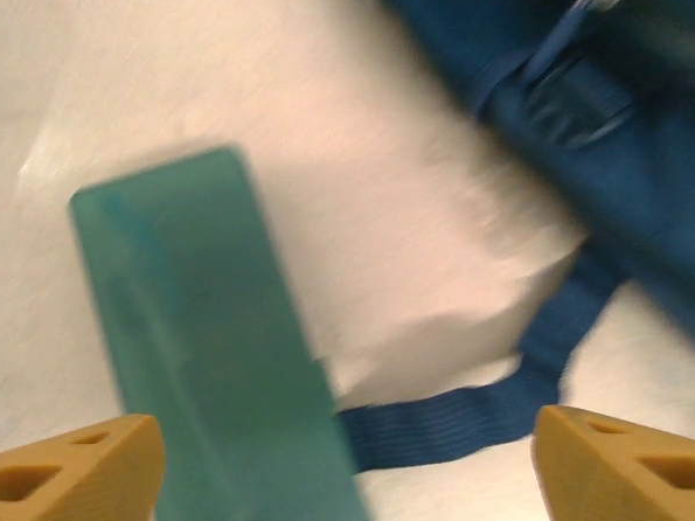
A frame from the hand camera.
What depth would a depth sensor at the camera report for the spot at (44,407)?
About 6.9 in.

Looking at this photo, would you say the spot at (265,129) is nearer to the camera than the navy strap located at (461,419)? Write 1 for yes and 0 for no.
0

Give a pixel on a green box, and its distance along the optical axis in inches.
(204,362), 6.3 in

